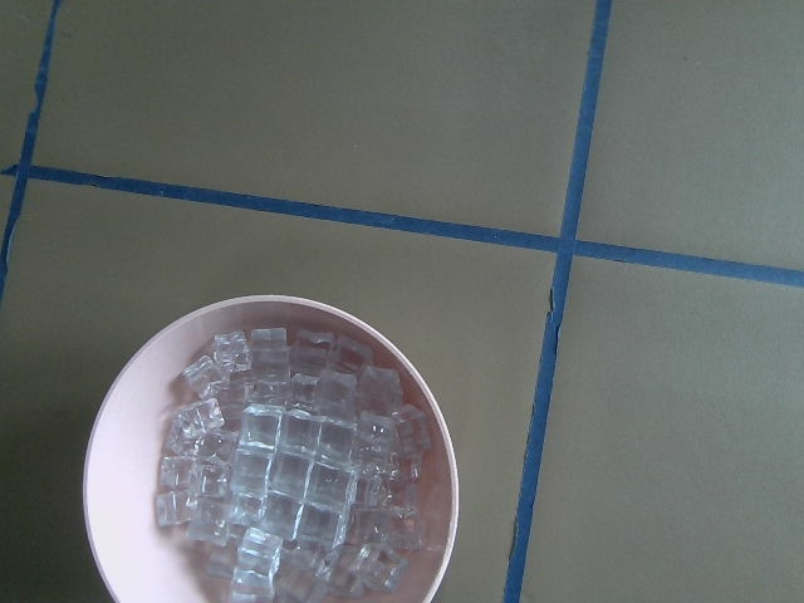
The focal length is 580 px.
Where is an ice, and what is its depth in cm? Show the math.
Location: (173, 505)
Edges: (174, 491), (174, 524)
Size in the image = 524 - 491 = 33 px
Physical size ≈ 2.0 cm
Distance from the camera = focal length * physical size / size in the image = 580 * 2.0 / 33 = 35.2 cm
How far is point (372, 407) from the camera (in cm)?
34.4
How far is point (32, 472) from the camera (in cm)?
42.4
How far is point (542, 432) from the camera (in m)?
0.382
